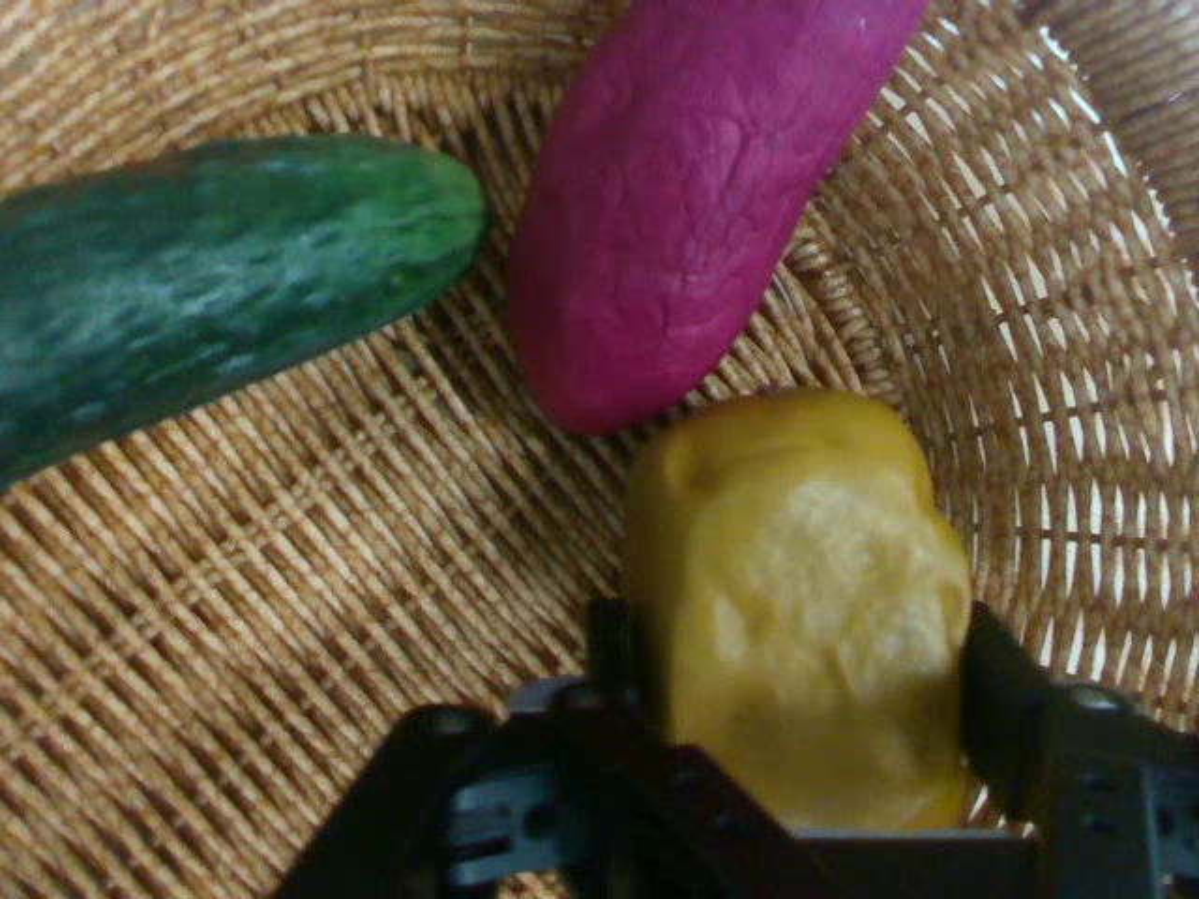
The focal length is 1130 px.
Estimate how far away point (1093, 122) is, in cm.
19.5
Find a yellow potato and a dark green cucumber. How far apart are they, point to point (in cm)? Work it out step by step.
Yellow potato: at (806, 564), depth ≈ 16.5 cm
Dark green cucumber: at (208, 283), depth ≈ 16.8 cm
Difference in the image plane ≈ 9.7 cm
Depth difference = 16.8 − 16.5 = 0.3 cm
Distance = √(difference in the image plane² + depth difference²) = √(9.7² + 0.3²) = 9.7 cm
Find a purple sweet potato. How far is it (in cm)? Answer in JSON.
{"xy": [694, 186], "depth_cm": 17.8}
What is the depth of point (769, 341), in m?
0.231
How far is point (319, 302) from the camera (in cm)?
17.9
